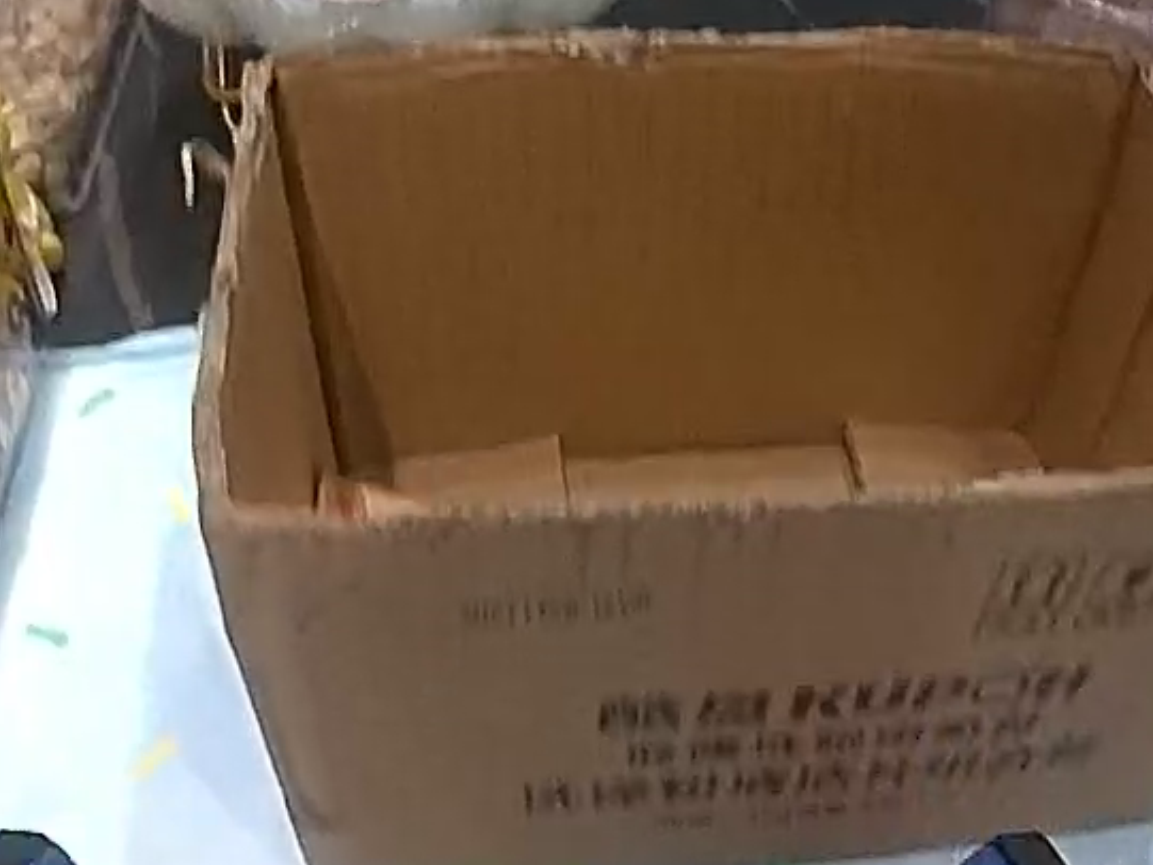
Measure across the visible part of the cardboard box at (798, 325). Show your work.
Real size ≈ 19.8 cm
Endpoints: (776, 39), (839, 855)
Size in the image = √((839 - 776)² + (855 - 39)²) = 818 px
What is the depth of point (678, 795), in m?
0.280
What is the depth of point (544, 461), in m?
0.391
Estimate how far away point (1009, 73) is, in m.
0.303
